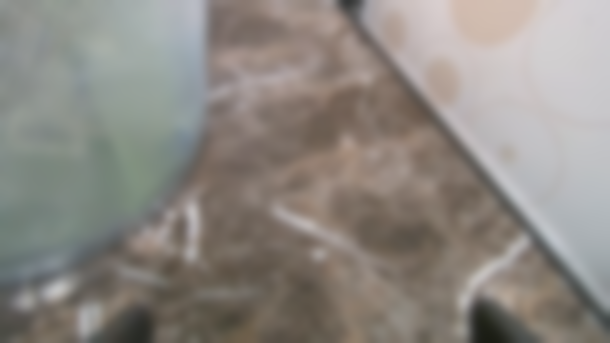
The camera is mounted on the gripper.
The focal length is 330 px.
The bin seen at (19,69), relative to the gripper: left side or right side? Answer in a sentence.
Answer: It's left for the bin seen at (19,69).
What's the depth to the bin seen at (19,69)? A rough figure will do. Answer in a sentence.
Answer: It's 12 centimeters away.
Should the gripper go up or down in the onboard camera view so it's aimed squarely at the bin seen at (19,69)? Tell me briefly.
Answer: Looks like up.
